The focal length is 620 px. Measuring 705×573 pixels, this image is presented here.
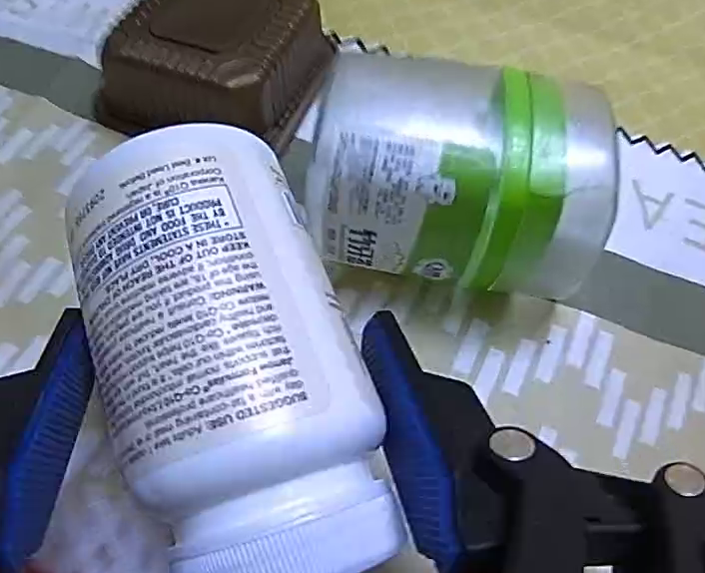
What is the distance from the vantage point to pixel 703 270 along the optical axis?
171 mm

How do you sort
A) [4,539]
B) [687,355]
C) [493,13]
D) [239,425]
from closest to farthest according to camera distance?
[4,539] → [239,425] → [687,355] → [493,13]

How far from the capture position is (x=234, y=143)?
0.11 m

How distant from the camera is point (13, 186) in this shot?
171 millimetres

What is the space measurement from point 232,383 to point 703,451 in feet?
0.43

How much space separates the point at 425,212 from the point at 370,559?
2.95 inches

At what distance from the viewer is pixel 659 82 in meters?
0.20

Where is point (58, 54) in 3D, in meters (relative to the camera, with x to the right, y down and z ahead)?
(-0.110, -0.086, 0.200)

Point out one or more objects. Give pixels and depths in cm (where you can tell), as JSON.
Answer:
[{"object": "white pill bottle", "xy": [224, 358], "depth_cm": 9.0}, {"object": "brown lidded box", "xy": [213, 54], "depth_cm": 16.6}, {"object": "green band", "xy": [459, 185]}]

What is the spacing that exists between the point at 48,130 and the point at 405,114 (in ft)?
0.41

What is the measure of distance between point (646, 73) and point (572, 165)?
11.5cm

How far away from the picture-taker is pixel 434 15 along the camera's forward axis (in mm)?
217

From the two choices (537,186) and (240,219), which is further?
(537,186)

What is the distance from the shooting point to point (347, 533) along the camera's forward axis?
0.09 m

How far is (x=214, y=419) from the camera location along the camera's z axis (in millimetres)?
87

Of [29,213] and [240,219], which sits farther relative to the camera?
[29,213]

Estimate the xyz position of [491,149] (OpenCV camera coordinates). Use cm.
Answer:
(3.1, -2.8, 12.8)

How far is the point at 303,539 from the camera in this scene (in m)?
0.08
